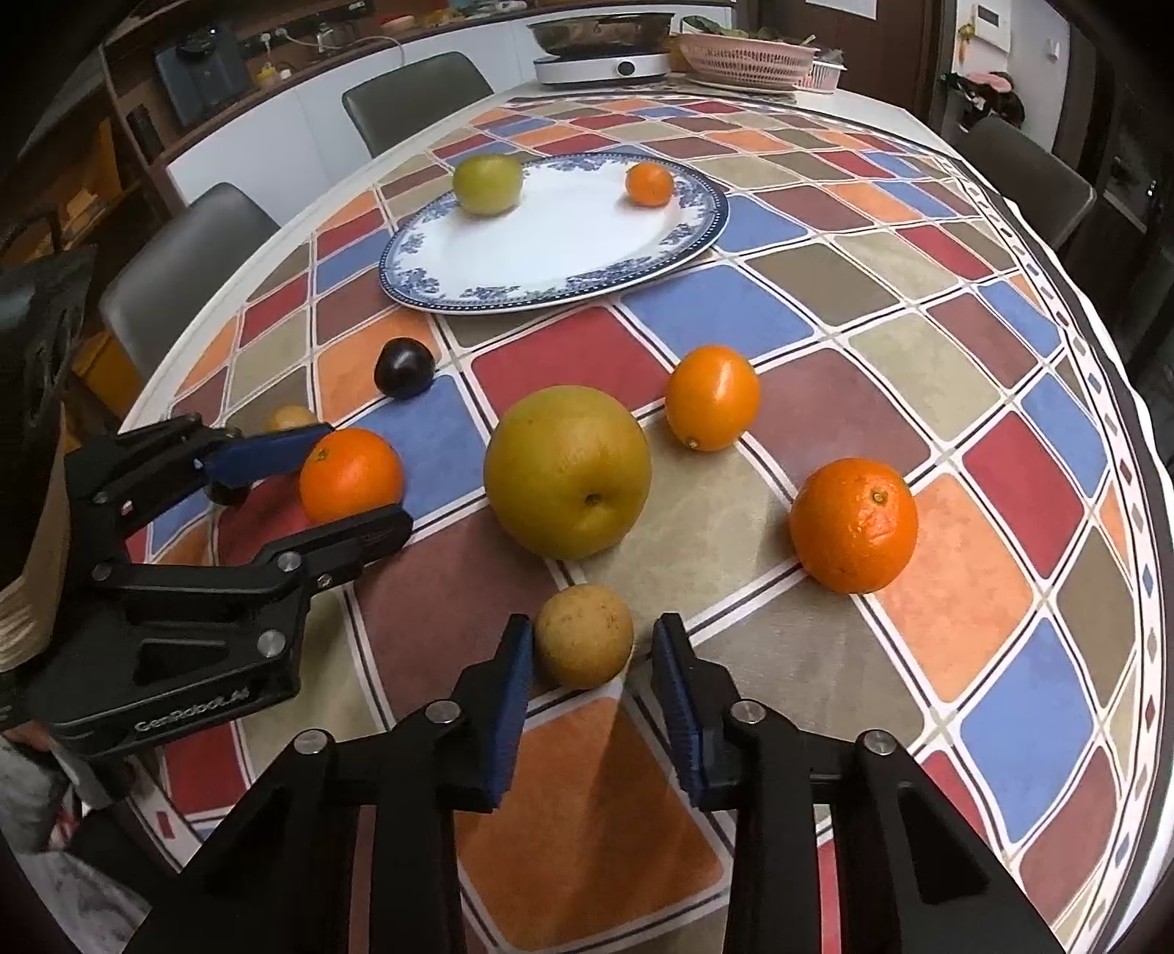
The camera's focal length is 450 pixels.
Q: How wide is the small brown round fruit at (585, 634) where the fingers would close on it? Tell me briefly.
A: Looks like 2.5 centimetres.
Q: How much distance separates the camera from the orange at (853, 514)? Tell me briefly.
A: 10.6 centimetres, roughly.
